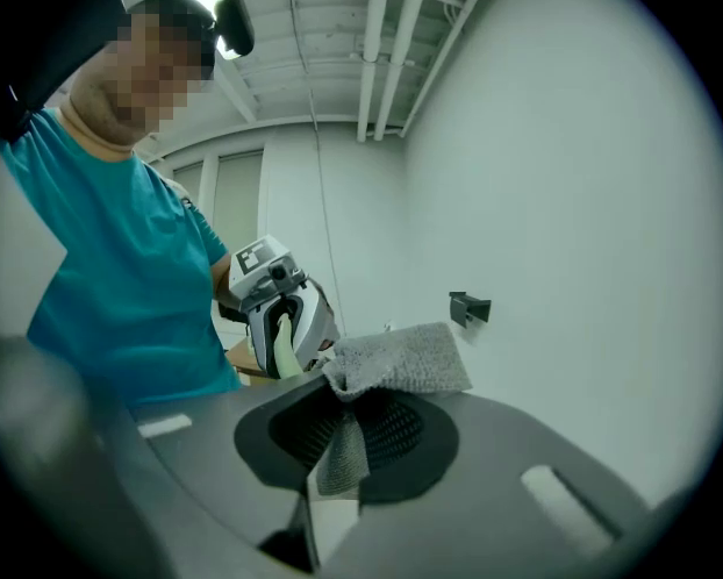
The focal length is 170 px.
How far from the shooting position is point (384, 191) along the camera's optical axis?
5.296 ft

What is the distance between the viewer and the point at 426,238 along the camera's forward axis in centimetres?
124.7

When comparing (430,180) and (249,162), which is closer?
(430,180)

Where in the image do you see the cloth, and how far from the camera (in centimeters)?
(398, 362), 8.1 centimeters

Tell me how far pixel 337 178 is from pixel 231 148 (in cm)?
142.3

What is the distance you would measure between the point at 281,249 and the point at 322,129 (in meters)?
2.110

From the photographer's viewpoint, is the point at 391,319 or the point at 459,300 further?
the point at 391,319

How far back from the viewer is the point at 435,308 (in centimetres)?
112.7

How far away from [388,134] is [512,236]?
1.815m

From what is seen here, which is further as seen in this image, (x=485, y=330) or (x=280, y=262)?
(x=485, y=330)

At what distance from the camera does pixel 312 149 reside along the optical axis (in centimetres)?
150.2

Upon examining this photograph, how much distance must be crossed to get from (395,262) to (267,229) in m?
1.343

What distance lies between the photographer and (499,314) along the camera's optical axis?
58.8 centimetres

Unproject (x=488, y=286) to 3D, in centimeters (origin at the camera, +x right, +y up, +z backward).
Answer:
(53.2, 0.8, -65.0)

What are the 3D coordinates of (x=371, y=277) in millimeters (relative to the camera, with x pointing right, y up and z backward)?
(98, 122, -1746)

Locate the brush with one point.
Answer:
[286, 344]

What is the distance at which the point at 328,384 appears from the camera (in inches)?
3.52

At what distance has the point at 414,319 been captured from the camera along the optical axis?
1.475 metres

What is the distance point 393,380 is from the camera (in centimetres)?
7.5
